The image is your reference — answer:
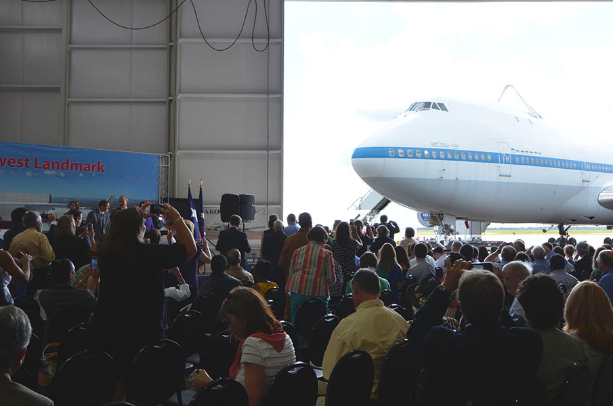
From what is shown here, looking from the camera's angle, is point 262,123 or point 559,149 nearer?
point 262,123

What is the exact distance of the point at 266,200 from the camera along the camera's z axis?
494 inches

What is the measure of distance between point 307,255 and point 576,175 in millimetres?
13693

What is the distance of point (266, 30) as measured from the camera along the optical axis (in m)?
12.8

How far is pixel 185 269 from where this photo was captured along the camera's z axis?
17.5 ft

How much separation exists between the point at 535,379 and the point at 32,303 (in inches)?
128

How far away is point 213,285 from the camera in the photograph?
4.80 meters

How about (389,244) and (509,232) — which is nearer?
(389,244)

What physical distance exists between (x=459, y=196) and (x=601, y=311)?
38.7ft

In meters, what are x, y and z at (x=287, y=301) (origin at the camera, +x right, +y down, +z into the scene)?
(-0.19, 0.99, 5.83)

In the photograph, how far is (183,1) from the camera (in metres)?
12.7

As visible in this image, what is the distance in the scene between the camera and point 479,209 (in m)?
15.0

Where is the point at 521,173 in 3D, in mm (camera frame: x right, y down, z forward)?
(5566, -751, 15079)

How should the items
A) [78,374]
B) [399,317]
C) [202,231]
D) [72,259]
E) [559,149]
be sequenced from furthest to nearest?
[559,149] → [202,231] → [72,259] → [399,317] → [78,374]

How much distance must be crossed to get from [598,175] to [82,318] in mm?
16671

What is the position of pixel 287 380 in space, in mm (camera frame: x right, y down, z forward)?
(-75, 698, 2279)

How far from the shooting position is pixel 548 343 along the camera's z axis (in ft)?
8.00

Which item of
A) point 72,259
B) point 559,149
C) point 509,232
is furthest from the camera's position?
point 509,232

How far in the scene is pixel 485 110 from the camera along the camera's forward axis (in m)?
15.3

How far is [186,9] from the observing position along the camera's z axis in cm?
1272

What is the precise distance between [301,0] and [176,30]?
3063 mm

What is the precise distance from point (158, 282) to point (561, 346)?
1.96 m

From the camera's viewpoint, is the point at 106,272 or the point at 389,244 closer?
the point at 106,272
